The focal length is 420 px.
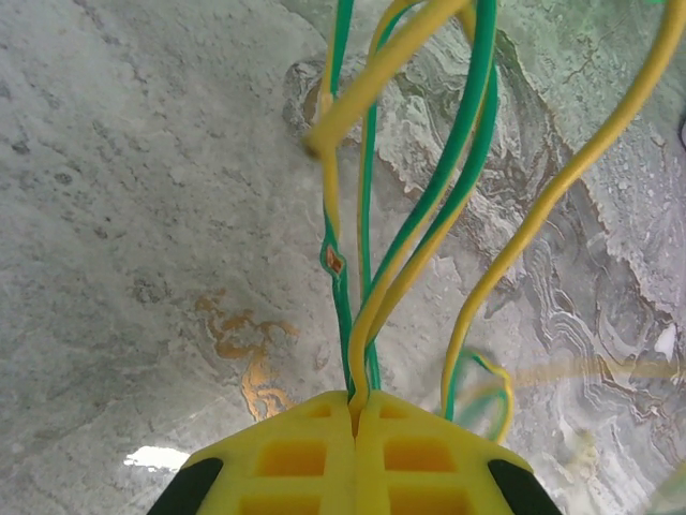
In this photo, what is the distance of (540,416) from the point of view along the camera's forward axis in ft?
0.554

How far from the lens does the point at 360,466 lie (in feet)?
0.203

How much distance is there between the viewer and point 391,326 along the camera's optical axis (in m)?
0.125

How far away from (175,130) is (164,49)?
1.6 cm

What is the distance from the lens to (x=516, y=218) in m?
0.144

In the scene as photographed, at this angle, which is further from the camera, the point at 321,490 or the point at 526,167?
the point at 526,167

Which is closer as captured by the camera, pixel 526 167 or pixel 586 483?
pixel 526 167

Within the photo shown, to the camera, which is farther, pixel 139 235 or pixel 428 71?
pixel 428 71

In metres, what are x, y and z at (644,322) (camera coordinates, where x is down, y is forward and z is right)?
(0.030, 0.198, 0.141)

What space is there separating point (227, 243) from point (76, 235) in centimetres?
3.0

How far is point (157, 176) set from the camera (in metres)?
0.089

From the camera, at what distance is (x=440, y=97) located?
121mm

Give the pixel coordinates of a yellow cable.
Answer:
[377, 281]

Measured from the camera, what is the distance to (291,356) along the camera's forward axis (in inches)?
4.35

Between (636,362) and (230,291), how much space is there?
19.8cm

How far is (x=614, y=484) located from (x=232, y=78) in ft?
0.817

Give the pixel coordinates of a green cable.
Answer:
(345,311)

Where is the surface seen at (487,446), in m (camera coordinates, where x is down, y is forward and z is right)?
(0.030, 0.067, 0.022)

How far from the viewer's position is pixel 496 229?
140mm
